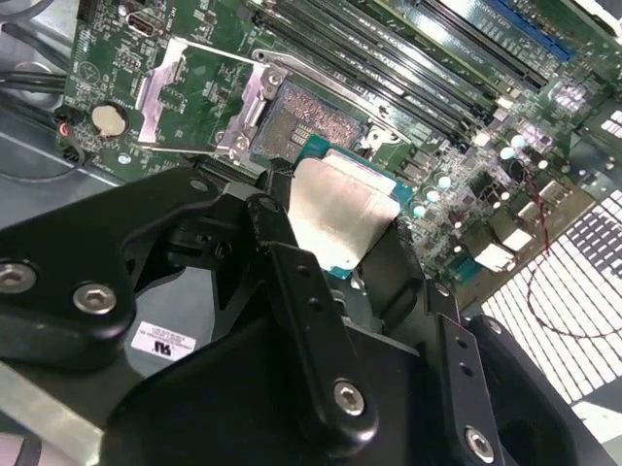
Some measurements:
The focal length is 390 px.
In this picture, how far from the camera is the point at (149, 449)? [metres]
About 0.050 metres.
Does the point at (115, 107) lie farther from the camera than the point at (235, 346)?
Yes.
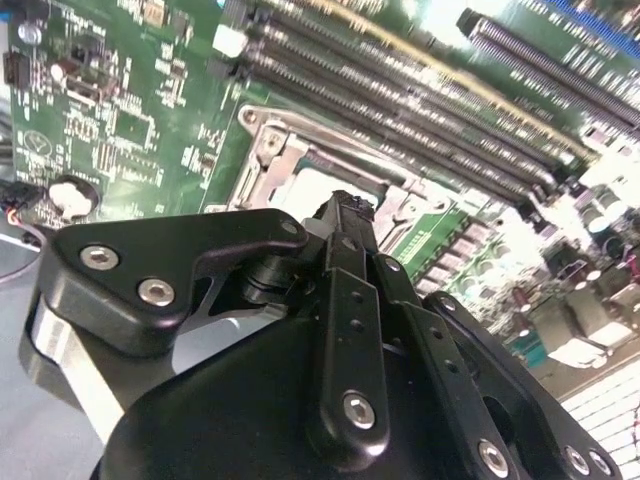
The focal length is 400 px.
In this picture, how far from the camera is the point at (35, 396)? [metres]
About 0.168 metres.
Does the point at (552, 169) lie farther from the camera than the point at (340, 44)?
Yes.
